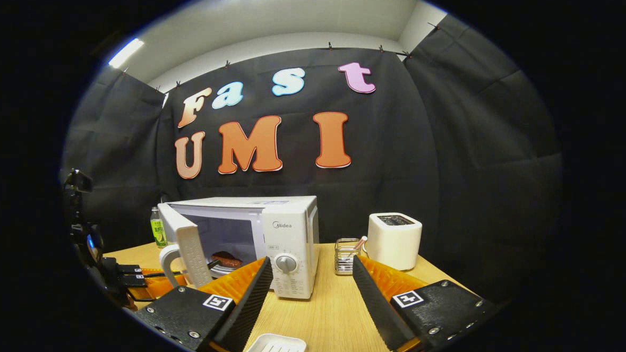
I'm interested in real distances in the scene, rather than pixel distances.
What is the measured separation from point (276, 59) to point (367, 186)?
1.03 m

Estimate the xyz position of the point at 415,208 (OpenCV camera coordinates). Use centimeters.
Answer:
(48.3, 16.6, 67.8)

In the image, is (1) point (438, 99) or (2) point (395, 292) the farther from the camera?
(1) point (438, 99)

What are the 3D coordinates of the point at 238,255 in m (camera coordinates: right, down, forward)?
(-0.237, 0.284, 0.447)

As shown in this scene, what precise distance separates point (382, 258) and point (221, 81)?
1329 mm

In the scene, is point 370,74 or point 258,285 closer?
point 258,285

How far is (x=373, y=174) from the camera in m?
0.72

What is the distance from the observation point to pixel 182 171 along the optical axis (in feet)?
2.66

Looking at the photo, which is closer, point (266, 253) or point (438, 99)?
point (266, 253)

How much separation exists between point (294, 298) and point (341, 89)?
3.175 ft

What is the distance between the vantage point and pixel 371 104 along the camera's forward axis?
2.458 ft

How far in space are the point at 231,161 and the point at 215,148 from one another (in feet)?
0.47

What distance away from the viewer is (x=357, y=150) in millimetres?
739

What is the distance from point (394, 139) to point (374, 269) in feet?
2.48

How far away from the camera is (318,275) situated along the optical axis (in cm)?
39.2

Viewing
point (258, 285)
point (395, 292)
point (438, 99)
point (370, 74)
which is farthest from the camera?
point (370, 74)

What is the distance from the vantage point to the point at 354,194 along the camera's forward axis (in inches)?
28.63

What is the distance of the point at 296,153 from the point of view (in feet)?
2.49

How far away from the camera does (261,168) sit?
0.77 m

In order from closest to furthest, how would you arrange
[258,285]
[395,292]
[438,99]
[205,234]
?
1. [395,292]
2. [258,285]
3. [205,234]
4. [438,99]

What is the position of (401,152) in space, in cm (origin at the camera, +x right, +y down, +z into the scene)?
(41.5, -12.9, 71.6)

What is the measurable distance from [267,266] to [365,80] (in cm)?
99.1

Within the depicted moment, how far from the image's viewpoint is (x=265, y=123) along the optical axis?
78.0cm
